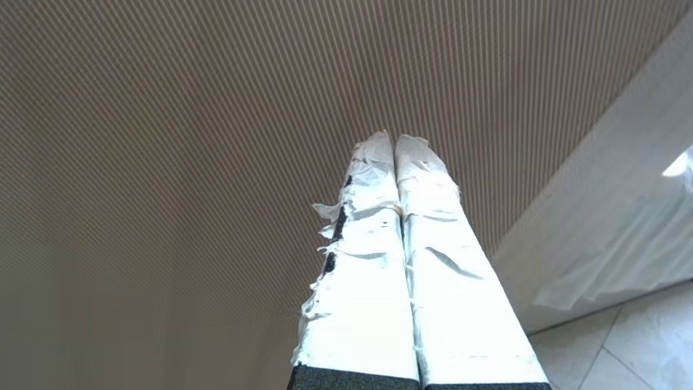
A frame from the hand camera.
**Question:** What distance separates the spot at (621, 311) from the camera?
**Answer:** 46.4 in

**Question:** Seen from the camera, which is farther off, the spot at (273, 347) or the spot at (649, 231)?
**Answer:** the spot at (649, 231)

**Question:** What's the camera's distance to the spot at (522, 154)?
**Answer:** 16.1 in

**Question:** Work out which of the spot at (641, 149) and the spot at (507, 36) is closer to the camera.
**Answer:** the spot at (507, 36)

**Question:** Now find how far the spot at (619, 263) is from the spot at (522, 154).
**Answer:** 20.6 in

**Question:** What distance is the spot at (619, 263) from the camera at?
**Answer:** 31.9 in

